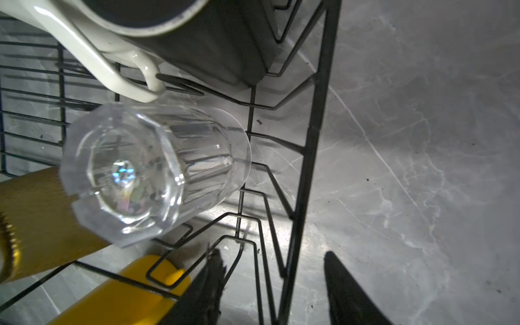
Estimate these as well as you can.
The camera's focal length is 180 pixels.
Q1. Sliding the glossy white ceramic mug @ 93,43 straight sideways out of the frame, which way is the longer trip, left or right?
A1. right

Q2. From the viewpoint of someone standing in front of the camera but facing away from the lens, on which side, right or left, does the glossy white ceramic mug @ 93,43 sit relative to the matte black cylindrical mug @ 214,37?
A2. left

